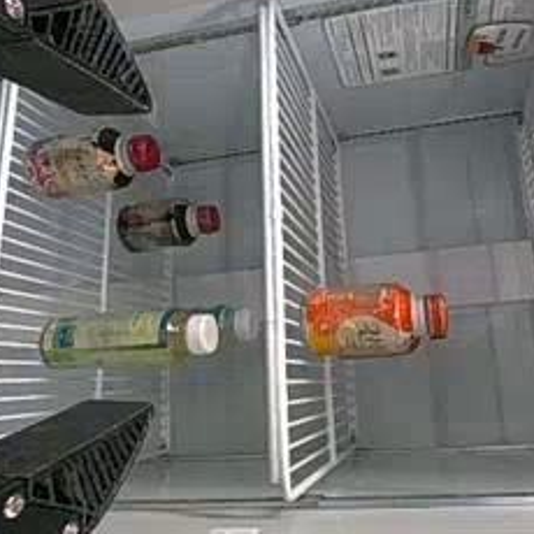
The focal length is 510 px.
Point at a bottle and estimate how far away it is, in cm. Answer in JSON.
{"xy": [370, 319], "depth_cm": 45.4}
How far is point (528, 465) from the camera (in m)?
0.53
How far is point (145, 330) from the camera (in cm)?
50.5
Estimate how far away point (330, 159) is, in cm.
73.4
